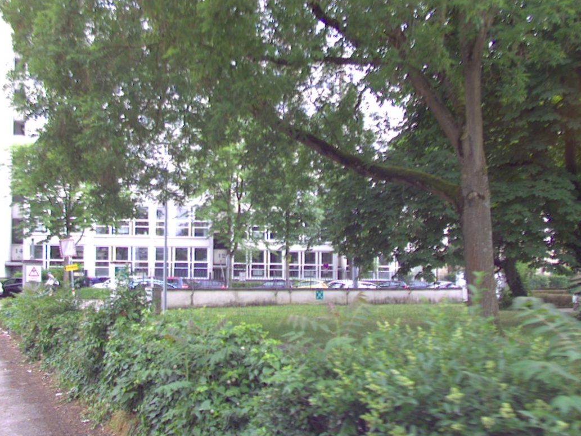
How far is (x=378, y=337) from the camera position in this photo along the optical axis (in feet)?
35.8

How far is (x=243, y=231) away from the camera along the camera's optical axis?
49.0m

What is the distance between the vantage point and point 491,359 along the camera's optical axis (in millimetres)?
8490

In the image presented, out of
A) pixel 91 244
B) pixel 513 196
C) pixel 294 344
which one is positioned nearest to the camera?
pixel 294 344

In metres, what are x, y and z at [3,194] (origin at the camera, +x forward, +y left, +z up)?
(46.93, 24.93, 1.99)

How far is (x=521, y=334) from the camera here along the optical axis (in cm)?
1082

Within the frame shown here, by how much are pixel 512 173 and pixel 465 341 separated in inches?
263

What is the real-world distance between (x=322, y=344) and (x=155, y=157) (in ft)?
24.7

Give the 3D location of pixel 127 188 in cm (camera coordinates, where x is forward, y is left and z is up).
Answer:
(1403, 416, 72)

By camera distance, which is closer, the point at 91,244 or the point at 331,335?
the point at 331,335

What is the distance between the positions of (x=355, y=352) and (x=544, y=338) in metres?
3.56

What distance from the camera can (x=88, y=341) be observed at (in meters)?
6.45

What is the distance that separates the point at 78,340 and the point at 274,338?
4.54 meters

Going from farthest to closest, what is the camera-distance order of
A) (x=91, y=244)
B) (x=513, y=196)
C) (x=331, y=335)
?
(x=91, y=244)
(x=513, y=196)
(x=331, y=335)

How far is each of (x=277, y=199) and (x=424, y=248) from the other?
13.7 ft

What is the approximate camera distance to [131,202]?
48.1 ft

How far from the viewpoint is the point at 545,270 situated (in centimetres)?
1330

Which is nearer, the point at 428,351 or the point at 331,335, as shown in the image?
the point at 428,351

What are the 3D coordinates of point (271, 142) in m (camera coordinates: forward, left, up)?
(10.42, 0.36, 1.33)

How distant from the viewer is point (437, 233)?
13900 mm

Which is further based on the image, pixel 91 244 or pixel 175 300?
pixel 91 244

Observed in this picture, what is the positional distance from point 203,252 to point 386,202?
38.4m

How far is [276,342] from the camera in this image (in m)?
10.6
